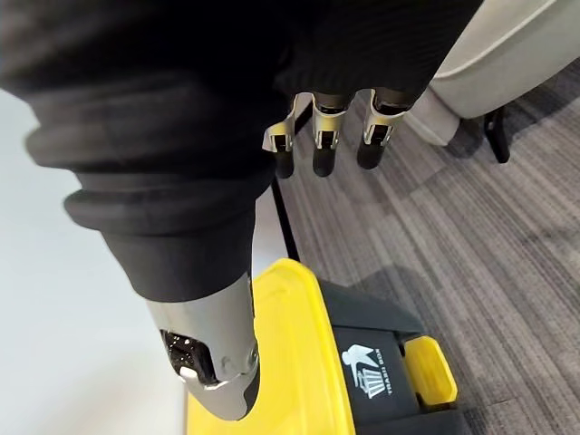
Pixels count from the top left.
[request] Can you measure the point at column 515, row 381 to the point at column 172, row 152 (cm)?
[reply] I get 65.0 cm.
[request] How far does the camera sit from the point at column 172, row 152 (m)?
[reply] The camera is 0.047 m from the point at column 172, row 152.
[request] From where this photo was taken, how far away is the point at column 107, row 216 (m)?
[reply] Close to 0.052 m.
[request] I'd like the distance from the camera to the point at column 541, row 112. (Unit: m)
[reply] I'd say 0.551 m.
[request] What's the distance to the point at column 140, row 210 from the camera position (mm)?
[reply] Around 52 mm.
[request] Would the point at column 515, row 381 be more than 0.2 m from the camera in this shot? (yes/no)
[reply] yes
